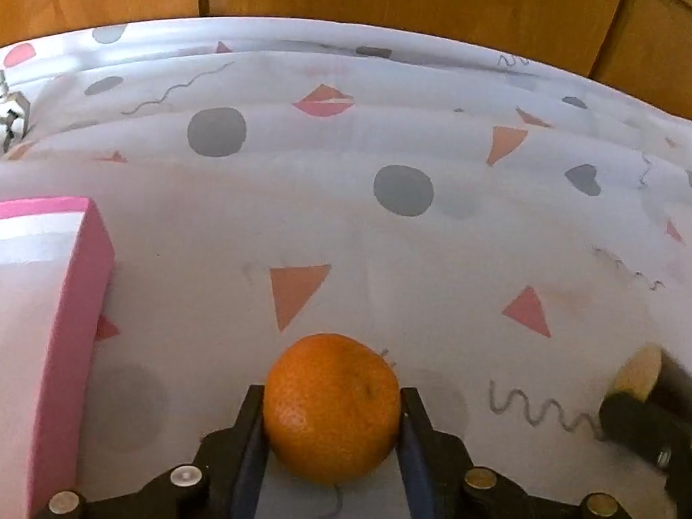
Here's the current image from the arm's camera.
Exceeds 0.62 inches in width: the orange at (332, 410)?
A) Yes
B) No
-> A)
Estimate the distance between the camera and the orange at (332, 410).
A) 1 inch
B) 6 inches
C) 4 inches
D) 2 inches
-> C)
